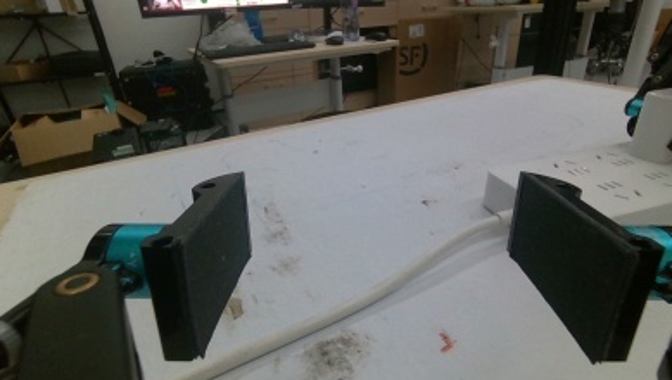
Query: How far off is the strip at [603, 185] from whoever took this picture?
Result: 0.242 m, roughly.
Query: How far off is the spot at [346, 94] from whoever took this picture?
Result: 2.838 m, roughly.
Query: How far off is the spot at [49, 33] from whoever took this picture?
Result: 2.574 m, roughly.
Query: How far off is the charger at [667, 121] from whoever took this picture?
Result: 0.259 m, roughly.
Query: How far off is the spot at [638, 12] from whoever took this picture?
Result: 2.030 m, roughly.
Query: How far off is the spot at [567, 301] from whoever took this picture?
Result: 0.081 m, roughly.
